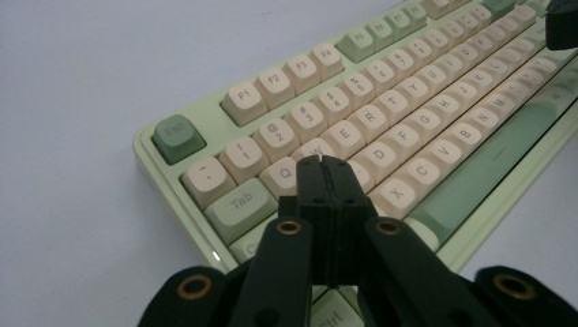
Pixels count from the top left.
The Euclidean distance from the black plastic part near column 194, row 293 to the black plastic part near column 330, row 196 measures five centimetres.
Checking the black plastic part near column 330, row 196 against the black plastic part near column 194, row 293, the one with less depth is the black plastic part near column 194, row 293.
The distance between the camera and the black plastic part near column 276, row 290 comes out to six centimetres.
